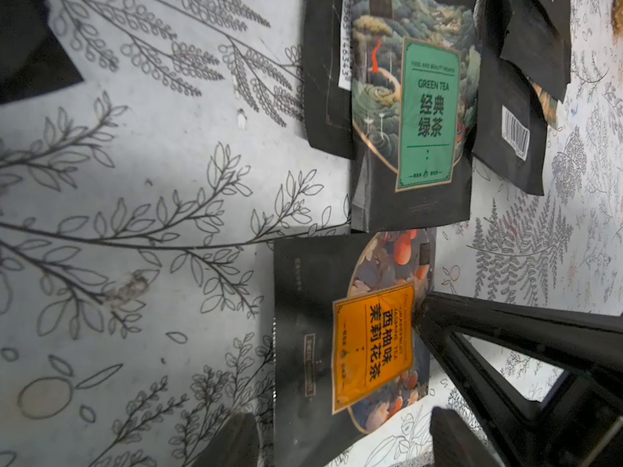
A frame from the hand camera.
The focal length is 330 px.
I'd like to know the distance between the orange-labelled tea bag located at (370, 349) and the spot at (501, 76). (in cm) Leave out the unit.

14.0

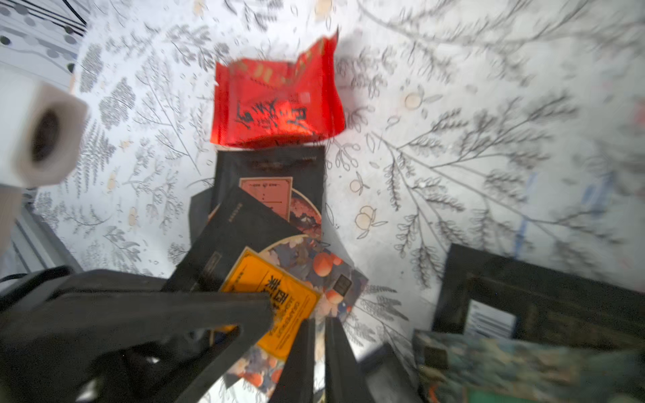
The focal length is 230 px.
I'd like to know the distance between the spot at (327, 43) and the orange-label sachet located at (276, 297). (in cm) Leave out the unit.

13.5

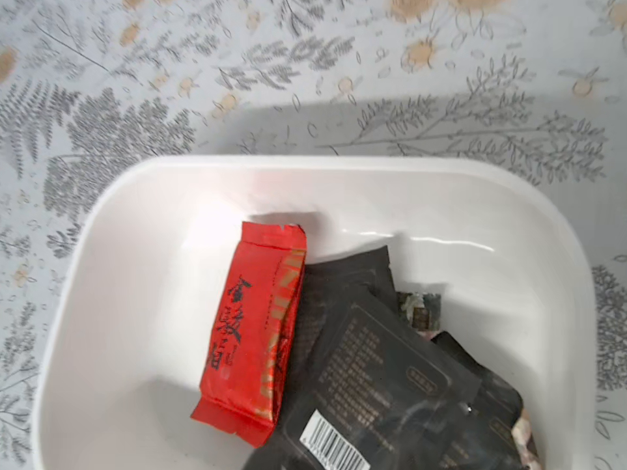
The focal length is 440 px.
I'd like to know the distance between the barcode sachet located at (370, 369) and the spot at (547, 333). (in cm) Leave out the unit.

7.9

